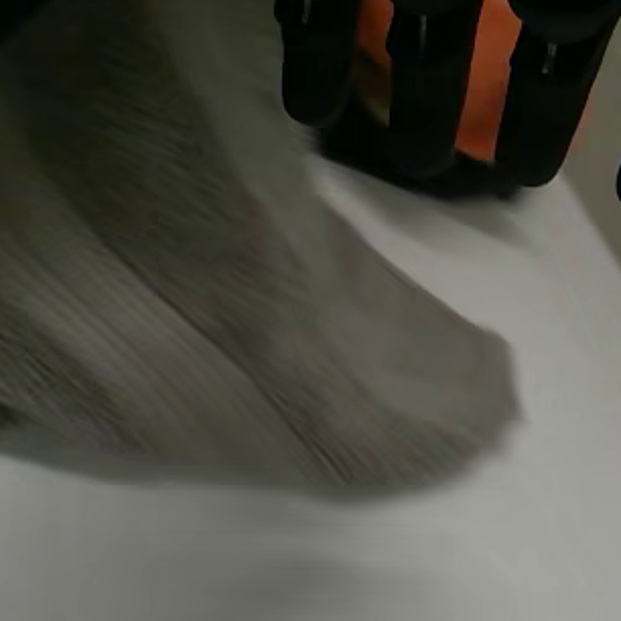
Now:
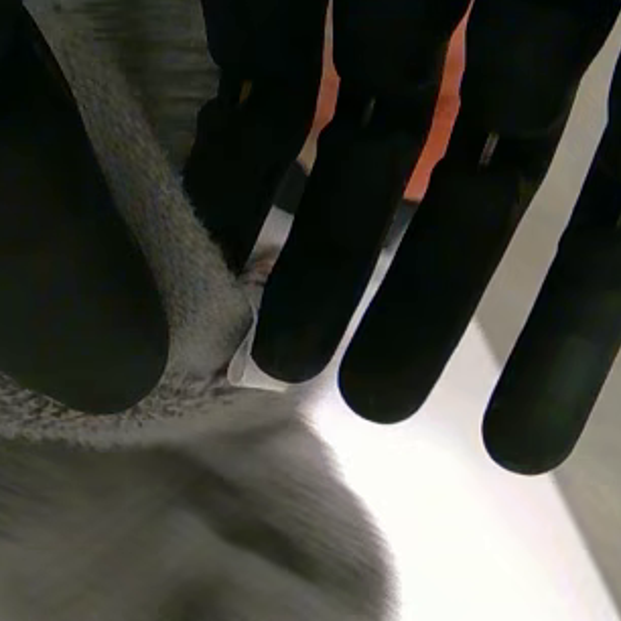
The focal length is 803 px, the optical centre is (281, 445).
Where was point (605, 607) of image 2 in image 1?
out of view
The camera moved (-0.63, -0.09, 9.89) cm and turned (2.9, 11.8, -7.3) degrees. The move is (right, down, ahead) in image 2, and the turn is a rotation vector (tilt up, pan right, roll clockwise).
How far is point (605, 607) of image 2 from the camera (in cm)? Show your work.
Match in image 1: out of view, so can't triangulate
Depth by eye ≈ 52.5 cm
